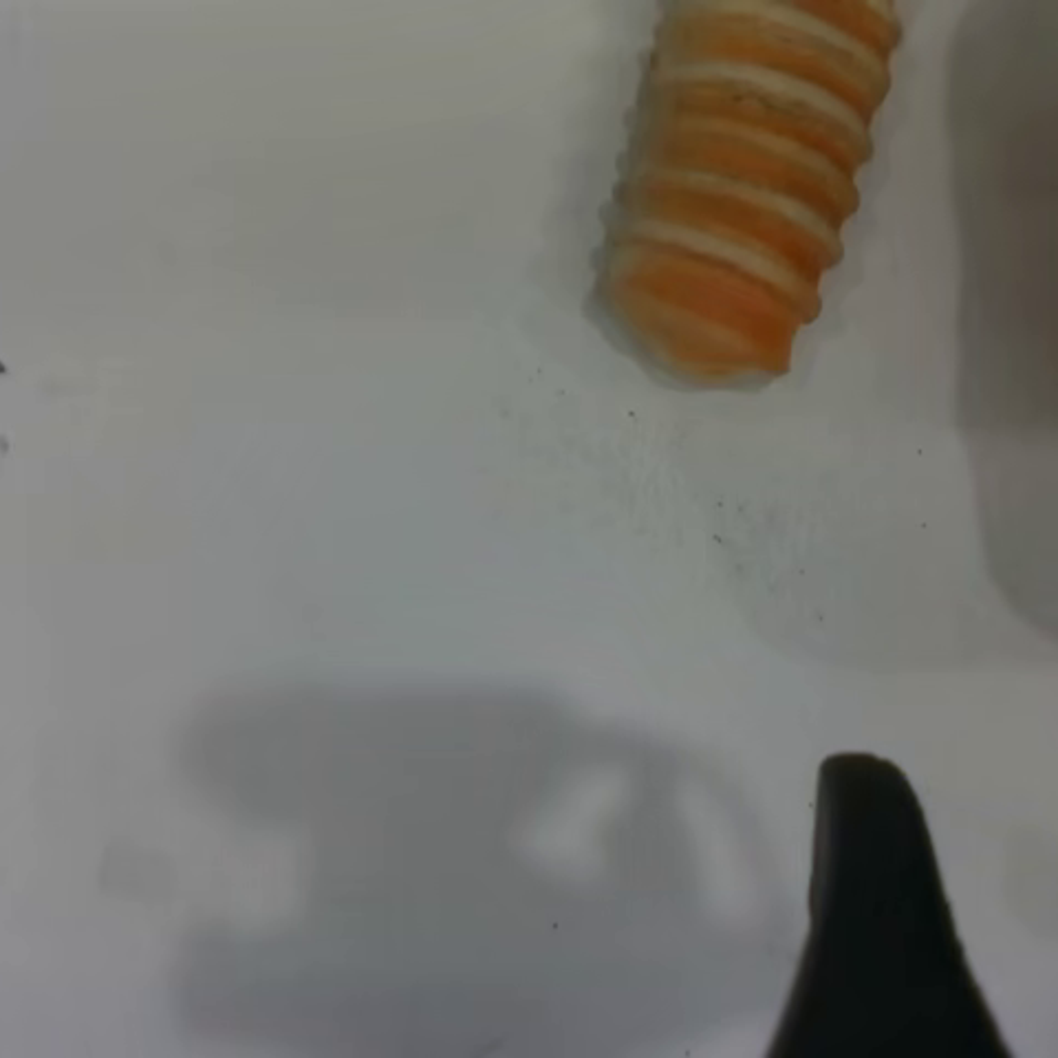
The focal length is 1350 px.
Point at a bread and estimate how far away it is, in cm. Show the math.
Location: (748, 179)
Edge pixels: (629, 149), (856, 206)
Size in the image = sqrt((856 - 629)^2 + (206 - 149)^2) = 234 px
Actual size ≈ 5.5 cm
Distance = focal length * actual size / size in the image = 1350 * 5.5 / 234 = 31.7 cm
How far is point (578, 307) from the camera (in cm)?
35.5
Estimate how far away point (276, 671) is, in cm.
32.5
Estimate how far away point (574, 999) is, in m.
0.32
